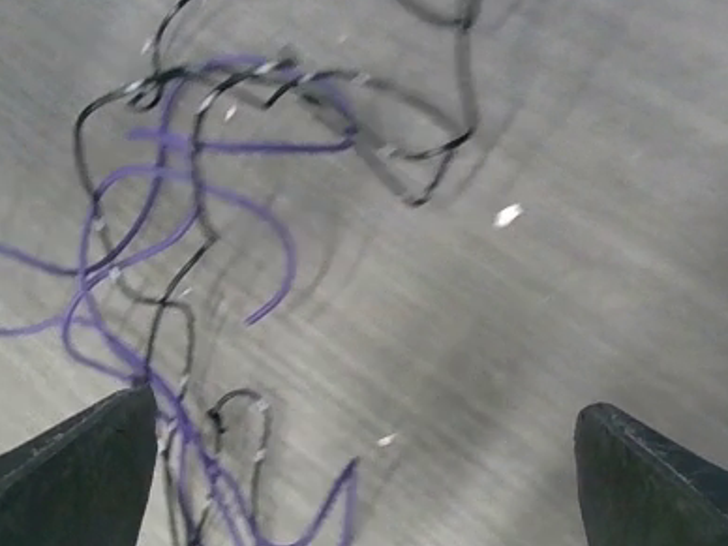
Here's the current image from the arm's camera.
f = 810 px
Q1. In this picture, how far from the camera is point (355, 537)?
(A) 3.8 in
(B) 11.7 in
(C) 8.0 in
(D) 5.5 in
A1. C

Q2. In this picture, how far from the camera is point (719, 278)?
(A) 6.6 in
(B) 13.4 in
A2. A

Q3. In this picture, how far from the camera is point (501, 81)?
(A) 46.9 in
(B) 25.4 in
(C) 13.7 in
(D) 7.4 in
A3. D

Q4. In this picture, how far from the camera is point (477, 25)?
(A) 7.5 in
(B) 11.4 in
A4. A

